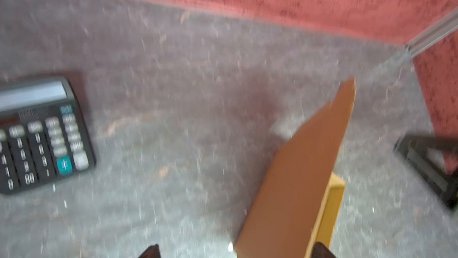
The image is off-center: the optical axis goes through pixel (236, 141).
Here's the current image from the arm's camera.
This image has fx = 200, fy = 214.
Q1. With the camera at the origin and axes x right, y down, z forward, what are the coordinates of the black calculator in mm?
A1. -307, -40, 295

